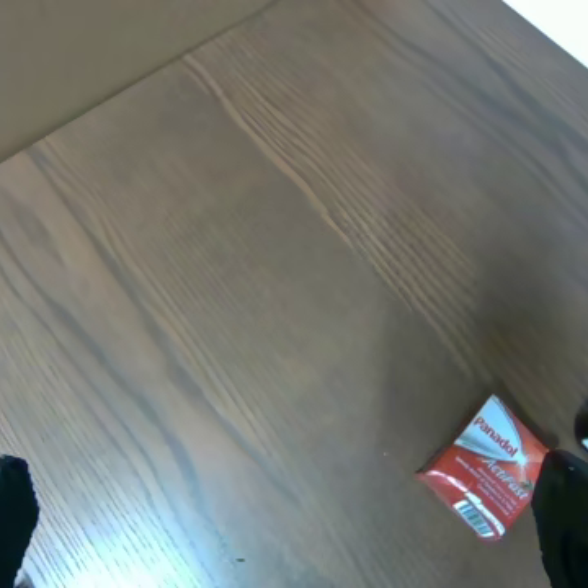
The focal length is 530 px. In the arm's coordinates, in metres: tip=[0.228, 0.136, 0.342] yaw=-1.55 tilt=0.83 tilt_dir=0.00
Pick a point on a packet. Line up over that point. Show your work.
Packet: pixel (484, 466)
Spot straight below the gripper: (257, 497)
Gap right in the picture ≈ 0.171 m
Gap up in the picture ≈ 0.022 m
Picture right, in the arm's axes = (cos(yaw), sin(yaw)) = (cos(-1.55), sin(-1.55)) = (0.021, -1.000)
Picture up, in the arm's axes = (-sin(yaw), cos(yaw)) = (1.000, 0.021)
Move = gap right × picture right + gap up × picture up = 0.171 × (0.021, -1.000) + 0.022 × (1.000, 0.021) = (0.026, -0.171) m
New position = tip + move = (0.228, 0.136) + (0.026, -0.171) = (0.254, -0.035) m
Length of the move = √(0.026² + (-0.171)²) = 0.173 m
Lined up before the move (within 0.02 m)? 0.173 ≥ 0.02, so no
